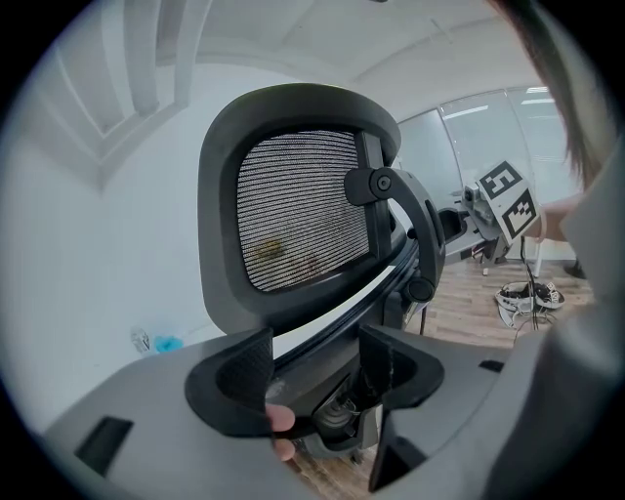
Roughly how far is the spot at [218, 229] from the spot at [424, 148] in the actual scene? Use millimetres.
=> Around 2720 mm.
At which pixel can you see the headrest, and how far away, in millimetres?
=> [292, 211], 104 mm
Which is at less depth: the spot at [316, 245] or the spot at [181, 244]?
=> It's the spot at [316, 245].
